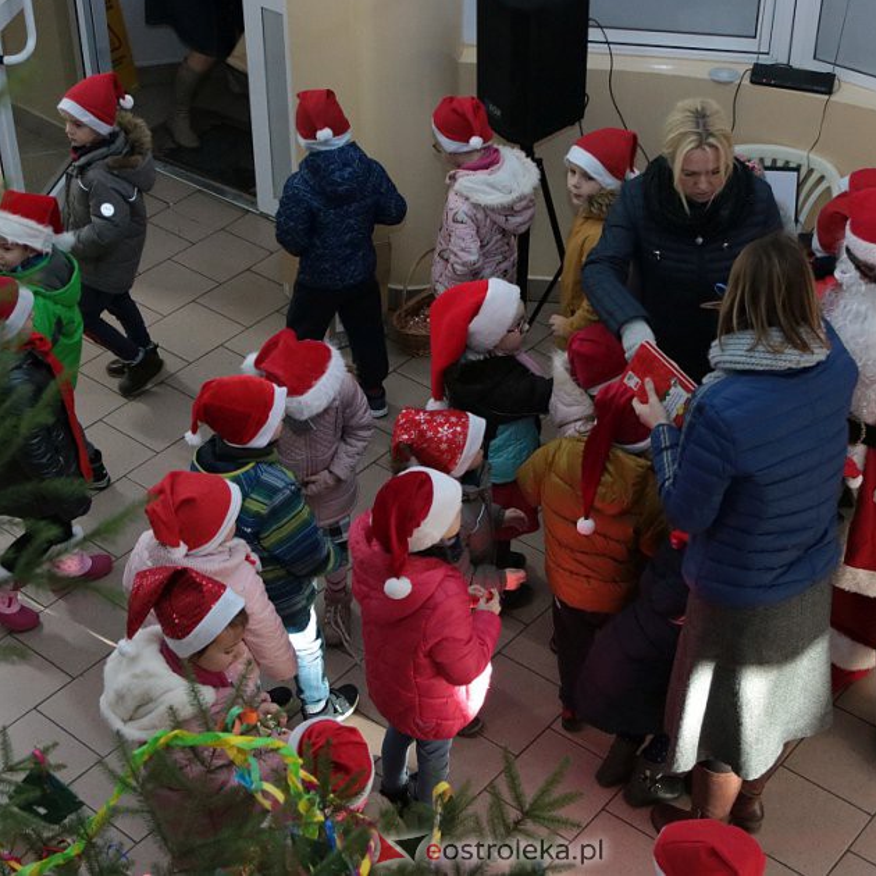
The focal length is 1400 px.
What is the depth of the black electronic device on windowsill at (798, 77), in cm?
540.6
